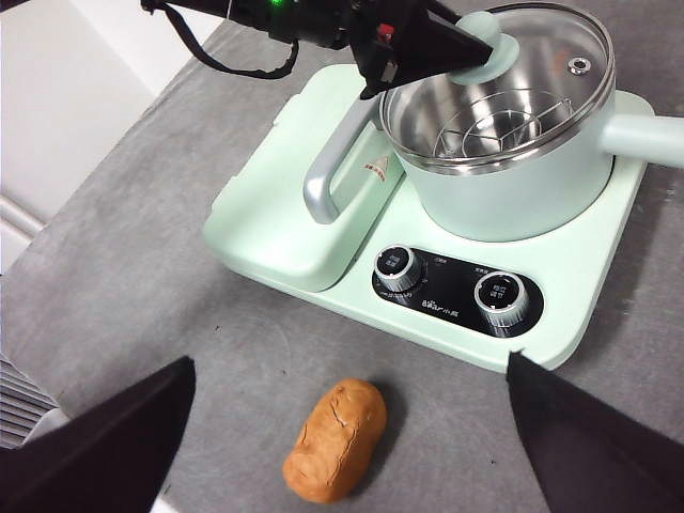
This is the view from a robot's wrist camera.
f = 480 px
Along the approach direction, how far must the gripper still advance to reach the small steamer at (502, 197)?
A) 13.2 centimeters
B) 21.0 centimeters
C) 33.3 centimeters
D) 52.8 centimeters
B
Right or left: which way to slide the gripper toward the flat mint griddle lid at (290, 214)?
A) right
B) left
B
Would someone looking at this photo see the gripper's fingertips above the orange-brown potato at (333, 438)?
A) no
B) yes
B
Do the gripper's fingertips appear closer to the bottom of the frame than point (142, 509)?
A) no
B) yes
A
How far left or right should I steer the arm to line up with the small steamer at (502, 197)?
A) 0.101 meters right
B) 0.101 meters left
A
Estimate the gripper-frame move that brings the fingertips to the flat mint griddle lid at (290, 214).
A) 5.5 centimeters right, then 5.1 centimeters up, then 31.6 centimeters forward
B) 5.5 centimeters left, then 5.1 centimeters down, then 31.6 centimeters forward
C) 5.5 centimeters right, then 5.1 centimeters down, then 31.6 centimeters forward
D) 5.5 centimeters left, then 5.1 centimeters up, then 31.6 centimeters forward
B
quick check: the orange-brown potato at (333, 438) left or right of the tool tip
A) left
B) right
A
